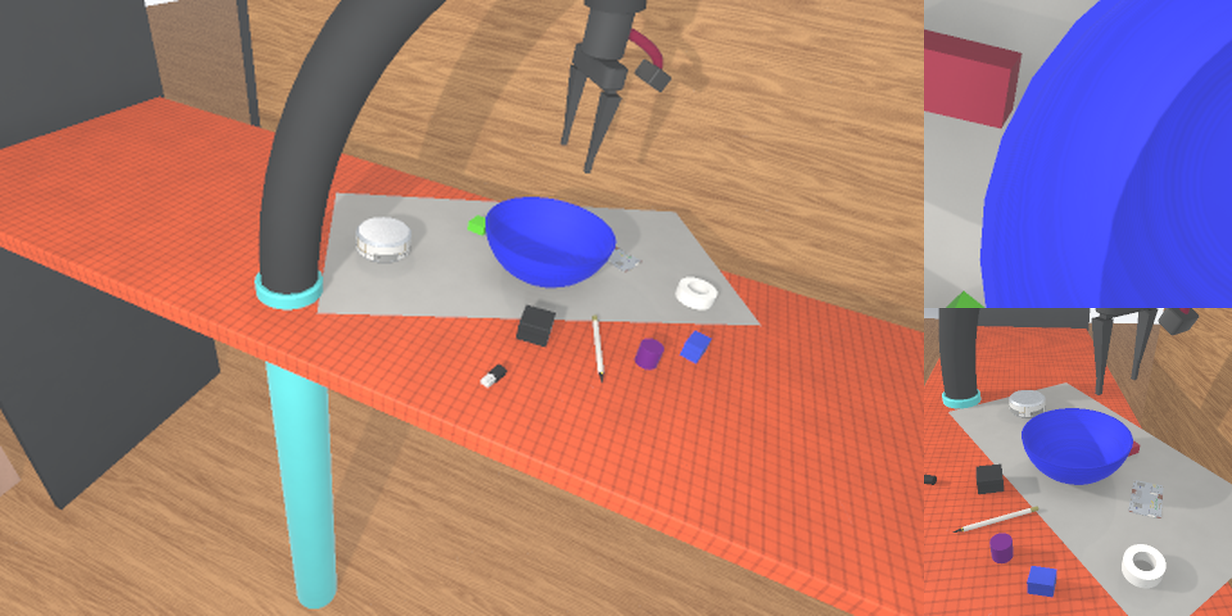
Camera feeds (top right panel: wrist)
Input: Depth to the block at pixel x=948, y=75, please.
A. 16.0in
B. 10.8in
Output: B. 10.8in
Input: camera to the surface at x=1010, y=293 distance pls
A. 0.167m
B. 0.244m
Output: B. 0.244m
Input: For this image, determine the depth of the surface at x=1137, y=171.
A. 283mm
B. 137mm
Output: A. 283mm
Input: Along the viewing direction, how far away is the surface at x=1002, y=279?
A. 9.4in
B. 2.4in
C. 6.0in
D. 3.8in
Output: A. 9.4in
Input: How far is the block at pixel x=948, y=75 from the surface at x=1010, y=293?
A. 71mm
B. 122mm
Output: A. 71mm
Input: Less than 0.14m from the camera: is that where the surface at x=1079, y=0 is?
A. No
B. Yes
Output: A. No
